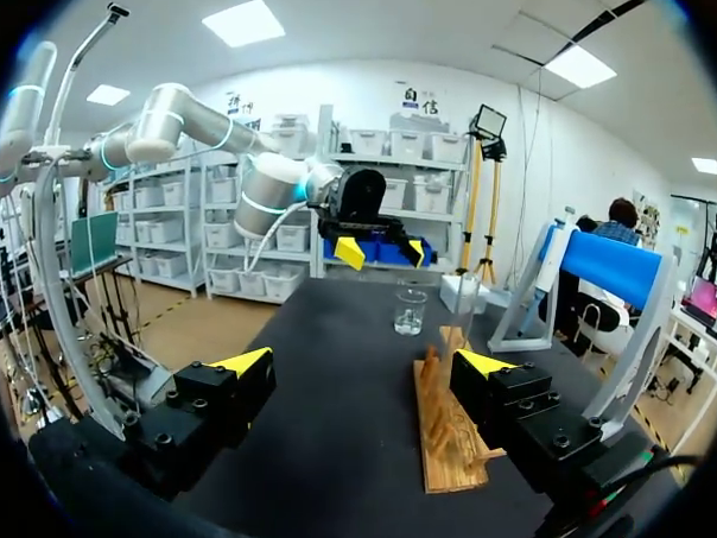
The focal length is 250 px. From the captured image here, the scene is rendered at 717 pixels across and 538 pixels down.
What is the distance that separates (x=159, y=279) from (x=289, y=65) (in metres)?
2.887

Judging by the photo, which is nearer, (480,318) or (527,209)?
(480,318)

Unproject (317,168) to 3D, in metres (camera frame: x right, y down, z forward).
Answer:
(-0.083, -0.202, 0.471)

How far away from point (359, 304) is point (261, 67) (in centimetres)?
302.4

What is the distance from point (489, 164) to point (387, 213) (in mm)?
1282

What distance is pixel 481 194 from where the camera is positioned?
2210 mm

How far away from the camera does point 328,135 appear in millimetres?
1762

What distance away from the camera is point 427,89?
2019 millimetres

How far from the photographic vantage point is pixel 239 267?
7.474 feet

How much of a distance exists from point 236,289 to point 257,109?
1.955 m

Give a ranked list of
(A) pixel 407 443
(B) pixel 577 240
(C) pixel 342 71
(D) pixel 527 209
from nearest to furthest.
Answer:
(A) pixel 407 443 < (B) pixel 577 240 < (C) pixel 342 71 < (D) pixel 527 209

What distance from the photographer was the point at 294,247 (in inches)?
82.81

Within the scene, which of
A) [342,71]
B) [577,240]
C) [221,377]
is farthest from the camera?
[342,71]

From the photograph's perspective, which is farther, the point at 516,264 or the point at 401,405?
the point at 516,264

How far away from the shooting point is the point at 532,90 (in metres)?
1.832

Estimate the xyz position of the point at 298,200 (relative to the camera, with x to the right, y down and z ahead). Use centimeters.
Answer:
(-12.1, -13.8, 48.2)

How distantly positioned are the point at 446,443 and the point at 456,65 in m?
3.013

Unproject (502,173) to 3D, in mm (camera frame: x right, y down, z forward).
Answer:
(1499, -987, 2166)

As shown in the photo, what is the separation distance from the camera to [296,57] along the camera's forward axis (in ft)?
6.338

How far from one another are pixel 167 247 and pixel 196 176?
83.7 centimetres

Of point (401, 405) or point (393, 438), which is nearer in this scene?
point (393, 438)

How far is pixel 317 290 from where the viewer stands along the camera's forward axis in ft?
2.399

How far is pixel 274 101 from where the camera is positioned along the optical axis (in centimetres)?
217.6
